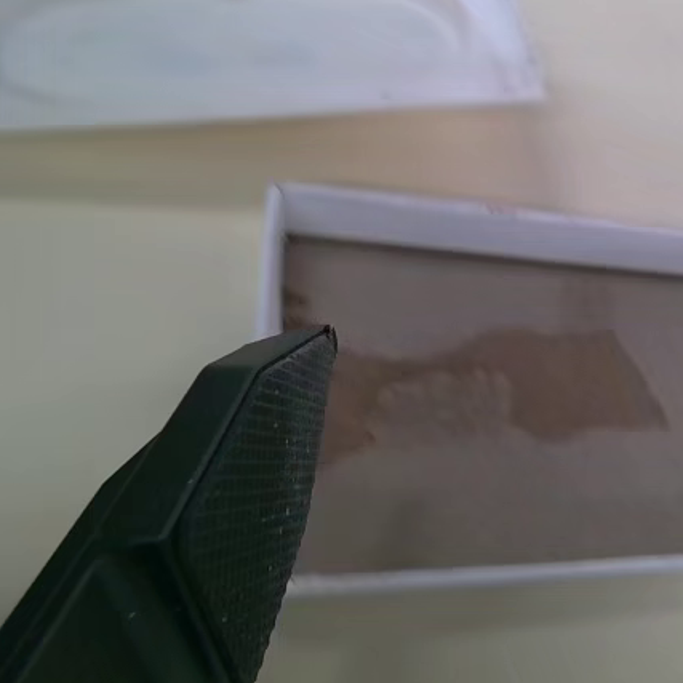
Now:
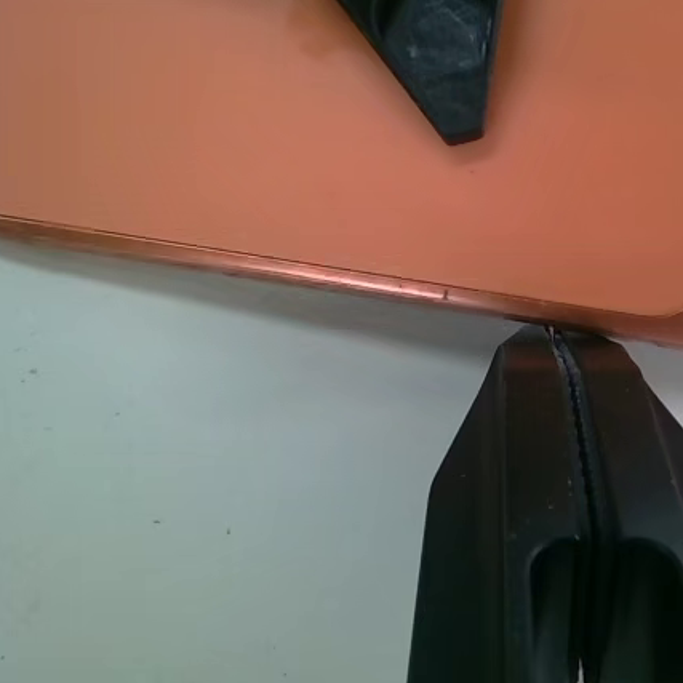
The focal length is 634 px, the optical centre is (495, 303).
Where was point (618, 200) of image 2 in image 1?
out of view
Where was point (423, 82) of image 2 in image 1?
out of view
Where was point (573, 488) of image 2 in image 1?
on the gripper
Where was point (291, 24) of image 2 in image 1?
out of view
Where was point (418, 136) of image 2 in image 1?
out of view
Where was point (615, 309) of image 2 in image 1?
out of view
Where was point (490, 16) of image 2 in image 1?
out of view
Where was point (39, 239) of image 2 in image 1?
out of view
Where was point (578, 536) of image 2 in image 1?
on the gripper
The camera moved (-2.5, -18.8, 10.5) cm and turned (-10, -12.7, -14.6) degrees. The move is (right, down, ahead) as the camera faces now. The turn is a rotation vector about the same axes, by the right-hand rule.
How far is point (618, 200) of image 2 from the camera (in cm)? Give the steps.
In image 1: out of view, so can't triangulate
Depth ≈ 8.6 cm
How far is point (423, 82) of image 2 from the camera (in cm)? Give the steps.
In image 1: out of view, so can't triangulate
Depth ≈ 8.1 cm
